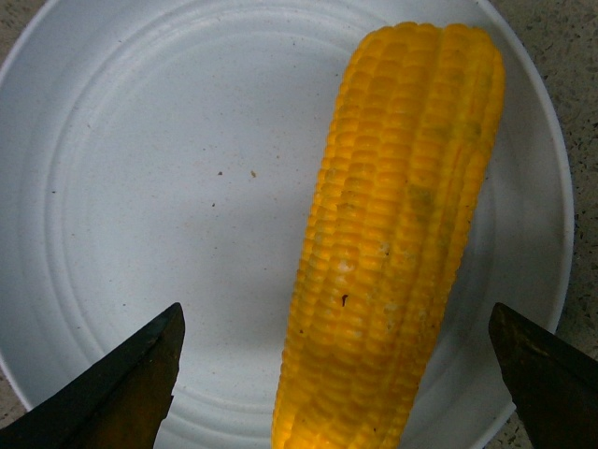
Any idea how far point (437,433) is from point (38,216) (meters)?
0.178 m.
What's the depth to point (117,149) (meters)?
0.157 m.
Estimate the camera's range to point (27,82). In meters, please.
0.143 m.
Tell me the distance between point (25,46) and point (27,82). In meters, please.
0.013 m.
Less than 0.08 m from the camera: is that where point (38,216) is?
No.
